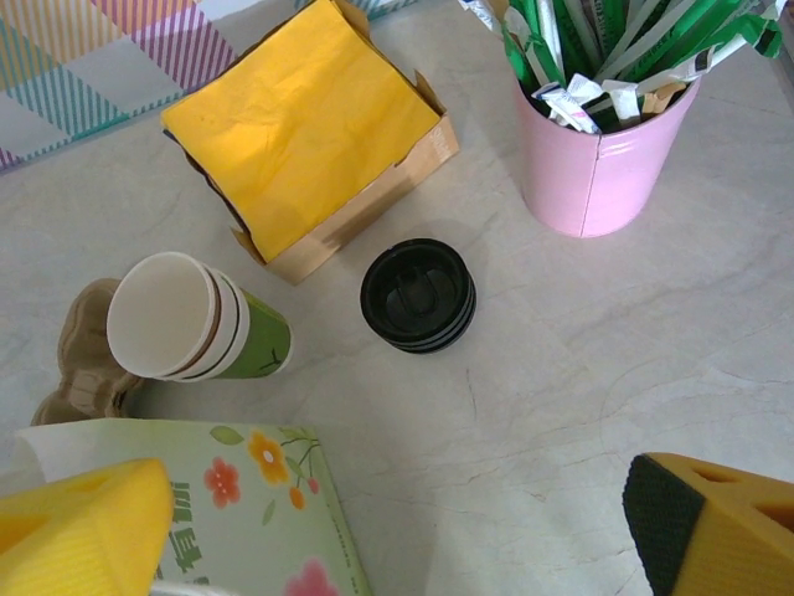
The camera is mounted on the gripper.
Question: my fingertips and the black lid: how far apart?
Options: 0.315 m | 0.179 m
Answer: 0.315 m

